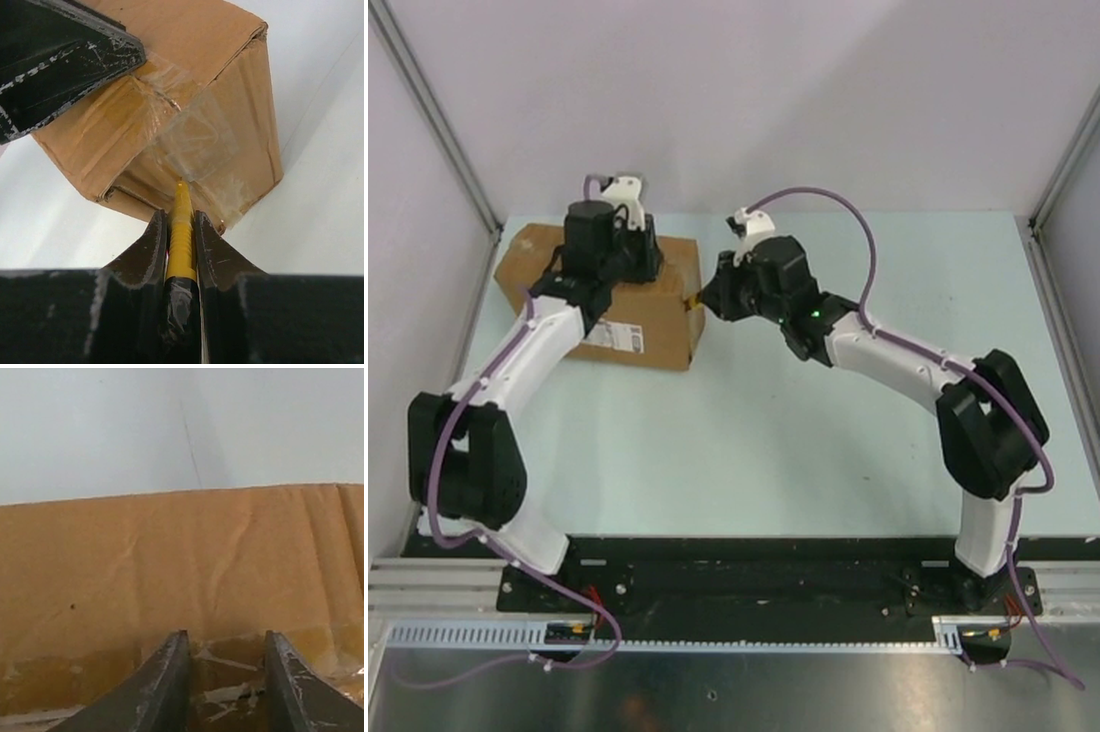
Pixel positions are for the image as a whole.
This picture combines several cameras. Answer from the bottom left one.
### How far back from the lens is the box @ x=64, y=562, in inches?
6.6

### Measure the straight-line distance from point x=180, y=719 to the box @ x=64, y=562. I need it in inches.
2.5

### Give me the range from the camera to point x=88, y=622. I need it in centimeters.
16.1

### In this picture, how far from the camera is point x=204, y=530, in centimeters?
17.0

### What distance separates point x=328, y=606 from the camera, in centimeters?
16.2

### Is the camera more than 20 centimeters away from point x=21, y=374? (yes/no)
Yes

